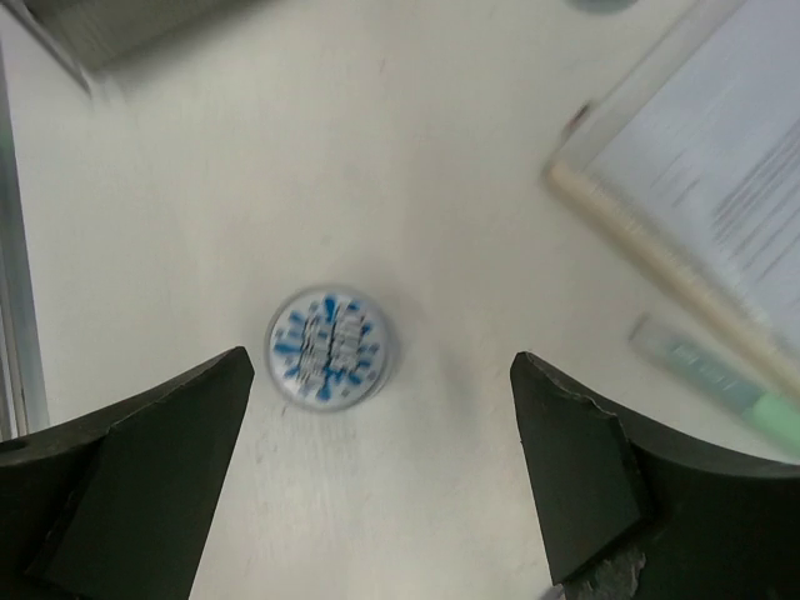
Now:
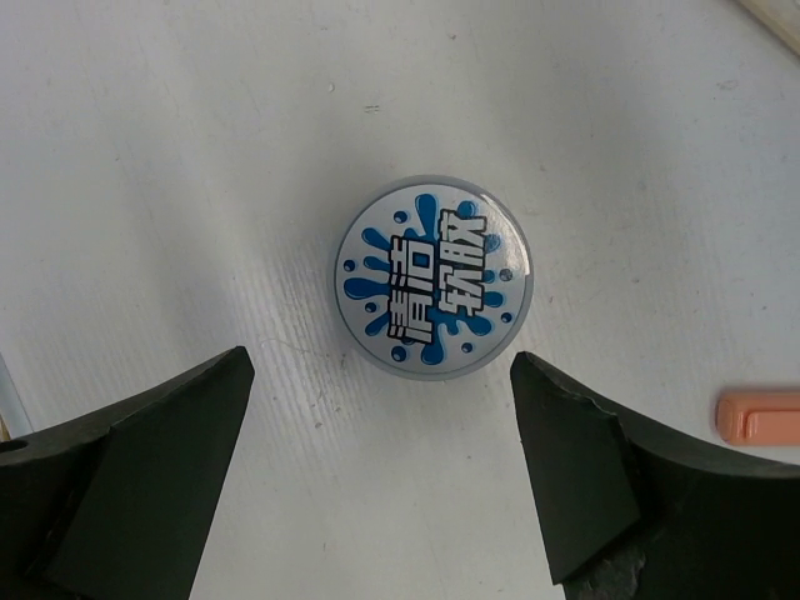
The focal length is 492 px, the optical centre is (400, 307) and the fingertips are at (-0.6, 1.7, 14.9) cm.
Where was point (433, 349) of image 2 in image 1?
[323, 392]
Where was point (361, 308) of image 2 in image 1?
[282, 362]
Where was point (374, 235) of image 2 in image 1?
[296, 317]
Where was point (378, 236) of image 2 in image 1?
[298, 318]
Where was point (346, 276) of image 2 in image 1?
[276, 342]
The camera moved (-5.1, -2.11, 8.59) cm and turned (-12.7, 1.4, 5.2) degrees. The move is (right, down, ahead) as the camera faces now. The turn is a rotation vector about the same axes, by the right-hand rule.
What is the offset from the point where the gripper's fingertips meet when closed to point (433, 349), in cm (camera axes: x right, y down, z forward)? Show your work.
Match in image 1: (323, 392)
Lens distortion: small
Without the rotation = (323, 392) rotated by (12.7, -1.4, -5.2) degrees = (315, 289)
Shift in x = 315 - 433 = -118 px
Pixels from centre = 315 - 400 = -85 px
Depth = (focal length * move right - pixels from centre * move ahead) / shift = (492 * (-5.1) - (-85) * 8.59) / (-118) = (-2509.2 - (-730.15)) / (-118) = -1779.05 / (-118) = 15.1 cm
Right of the camera = (x - centre x) * depth / focal length = (433 - 400) * 15.1 / 492 = 1.0 cm
Down from the camera = (y - centre y) * depth / focal length = (349 - 307) * 15.1 / 492 = 1.3 cm
Offset = (right, down, depth) - fingertips = (1.0, 1.3, 15.1) - (-0.6, 1.7, 14.9) = (1.6, -0.4, 0.2) cm
Between the fingers? yes
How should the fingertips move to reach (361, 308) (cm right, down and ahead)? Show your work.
Match in image 1: (282, 362)
Lens distortion: small
Without the rotation = (282, 362) rotated by (12.7, -1.4, -5.2) degrees = (270, 264)
Shift in x = 270 - 361 = -91 px
Pixels from centre = 270 - 400 = -130 px
Depth = (focal length * move right - pixels from centre * move ahead) / shift = (492 * (-5.1) - (-130) * 8.59) / (-91) = (-2509.2 - (-1116.7)) / (-91) = -1392.5 / (-91) = 15.3 cm
Right of the camera = (x - centre x) * depth / focal length = (361 - 400) * 15.3 / 492 = -1.2 cm
Down from the camera = (y - centre y) * depth / focal length = (308 - 307) * 15.3 / 492 = 0.0 cm
Offset = (right, down, depth) - fingertips = (-1.2, 0.0, 15.3) - (-0.6, 1.7, 14.9) = (-0.6, -1.7, 0.4) cm
Between the fingers? maybe
